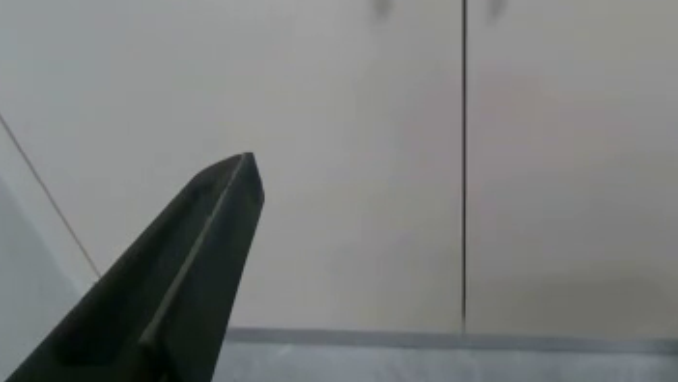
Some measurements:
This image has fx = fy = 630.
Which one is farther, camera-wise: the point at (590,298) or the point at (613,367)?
The point at (613,367)
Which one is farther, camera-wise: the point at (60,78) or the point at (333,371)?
The point at (333,371)
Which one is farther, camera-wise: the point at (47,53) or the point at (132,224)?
The point at (132,224)
